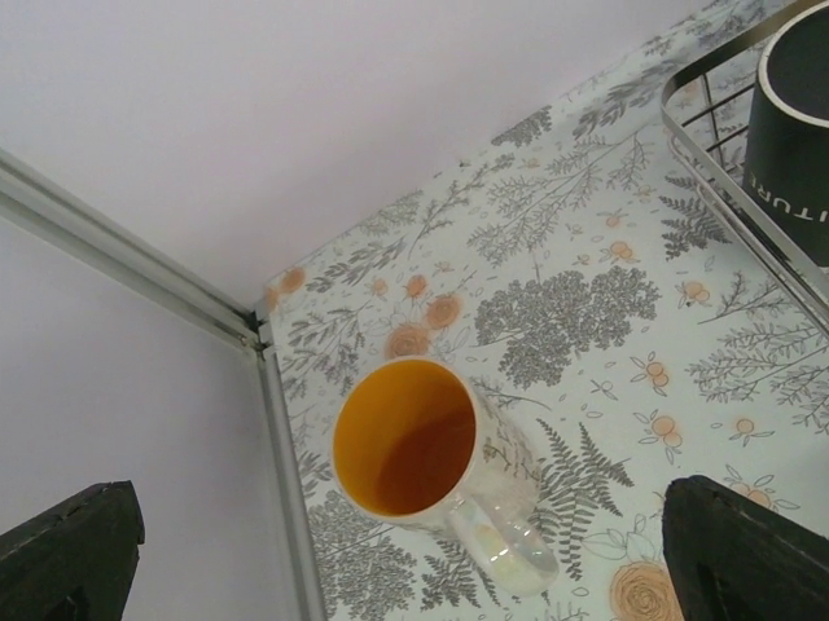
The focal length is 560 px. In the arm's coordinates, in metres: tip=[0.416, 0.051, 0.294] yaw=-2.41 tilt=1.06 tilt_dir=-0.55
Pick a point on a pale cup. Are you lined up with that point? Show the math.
Pale cup: at (424, 446)
Going straight down, the gripper lands at: (637, 606)
Gap right in the image: about -0.109 m
Gap up in the image: about 0.098 m
Image right, in the arm's axes = (cos(yaw), sin(yaw)) = (cos(-2.41), sin(-2.41)) = (-0.744, -0.668)
Image up, in the arm's axes = (-sin(yaw), cos(yaw)) = (0.668, -0.744)
Move = gap right * image right + gap up * image up = -0.109 * (-0.744, -0.668) + 0.098 * (0.668, -0.744) = (0.147, 0.000) m
New position = tip + move = (0.416, 0.051) + (0.147, 0.000) = (0.563, 0.051) m
Distance to move = sqrt(0.147^2 + 0.000^2) = 0.147 m
Lined up (within 0.02 m)? 0.147 >= 0.02, so no
